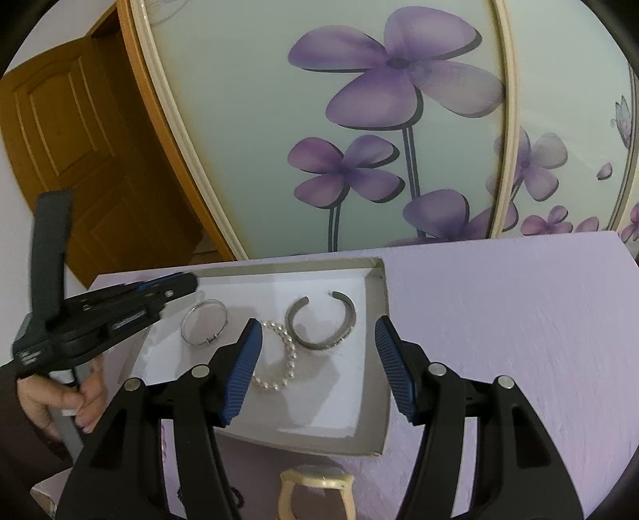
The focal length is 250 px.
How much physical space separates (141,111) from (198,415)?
210.1 cm

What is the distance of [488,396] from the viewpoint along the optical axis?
0.200ft

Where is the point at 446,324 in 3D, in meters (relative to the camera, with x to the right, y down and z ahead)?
(0.121, 0.061, 0.206)

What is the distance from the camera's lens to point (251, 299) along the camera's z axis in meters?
0.284

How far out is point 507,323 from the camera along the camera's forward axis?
0.184 m

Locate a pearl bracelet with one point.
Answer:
(279,360)

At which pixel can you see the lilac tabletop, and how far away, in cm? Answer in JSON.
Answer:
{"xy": [519, 320], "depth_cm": 18.1}

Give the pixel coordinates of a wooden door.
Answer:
(80, 160)

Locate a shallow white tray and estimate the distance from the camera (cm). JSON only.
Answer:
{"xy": [375, 400], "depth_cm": 17.2}

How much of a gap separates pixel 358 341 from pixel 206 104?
23.72 inches

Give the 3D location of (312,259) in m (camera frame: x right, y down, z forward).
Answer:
(-0.008, 0.000, 0.289)

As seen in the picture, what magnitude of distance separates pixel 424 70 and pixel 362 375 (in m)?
0.557

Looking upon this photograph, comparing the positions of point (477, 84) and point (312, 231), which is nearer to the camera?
point (477, 84)

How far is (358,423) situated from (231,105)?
2.053ft

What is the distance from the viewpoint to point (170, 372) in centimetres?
22.9

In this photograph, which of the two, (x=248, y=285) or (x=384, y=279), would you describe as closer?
(x=384, y=279)

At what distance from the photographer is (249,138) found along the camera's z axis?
1.745ft

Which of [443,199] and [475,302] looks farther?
[443,199]

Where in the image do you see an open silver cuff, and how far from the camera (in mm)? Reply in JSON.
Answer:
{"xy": [321, 322], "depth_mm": 242}

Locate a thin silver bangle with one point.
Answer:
(204, 322)

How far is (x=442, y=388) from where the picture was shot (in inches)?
2.53

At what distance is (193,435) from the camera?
0.047 m

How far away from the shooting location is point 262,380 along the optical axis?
0.207m
